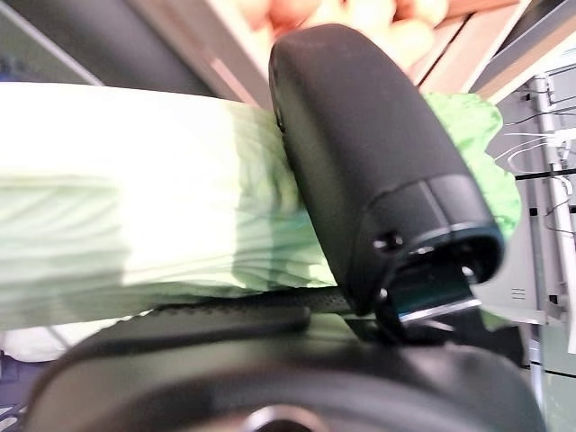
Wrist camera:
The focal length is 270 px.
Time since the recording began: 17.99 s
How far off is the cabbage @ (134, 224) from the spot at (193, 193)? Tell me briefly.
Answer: Taking depth into account, the spot at (193, 193) and the cabbage @ (134, 224) are 0.7 inches apart.
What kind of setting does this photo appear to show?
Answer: An indoor workspace
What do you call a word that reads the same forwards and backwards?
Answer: A palindrome
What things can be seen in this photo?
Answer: A black gripper, a long pale green leafy vegetable, some blurry orange items, and cables in the background.
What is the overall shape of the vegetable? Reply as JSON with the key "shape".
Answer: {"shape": "elongated"}
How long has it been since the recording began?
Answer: 17.99 s
